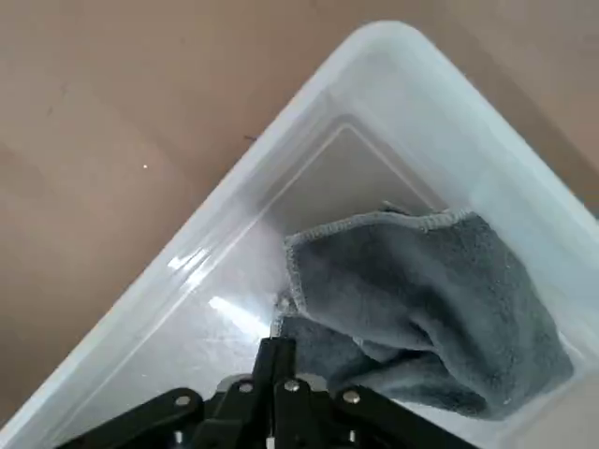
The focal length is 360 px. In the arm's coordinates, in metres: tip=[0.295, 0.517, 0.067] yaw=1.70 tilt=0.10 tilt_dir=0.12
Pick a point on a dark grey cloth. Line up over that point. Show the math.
Dark grey cloth: pixel (421, 309)
Spot straight below the gripper: (286, 302)
Gap right in the image ≈ 0.069 m
Gap up in the image ≈ 0.007 m
Image right, in the arm's axes = (cos(yaw), sin(yaw)) = (cos(1.70), sin(1.70)) = (-0.129, 0.992)
Image up, in the arm's axes = (-sin(yaw), cos(yaw)) = (-0.992, -0.129)
Move = gap right * image right + gap up * image up = 0.069 * (-0.129, 0.992) + 0.007 * (-0.992, -0.129) = (-0.016, 0.068) m
Target = tip + move = (0.295, 0.517) + (-0.016, 0.068) = (0.279, 0.585) m
Distance to move = sqrt((-0.016)^2 + 0.068^2) = 0.070 m
Lined up already (within 0.02 m)? 0.070 >= 0.02, so no
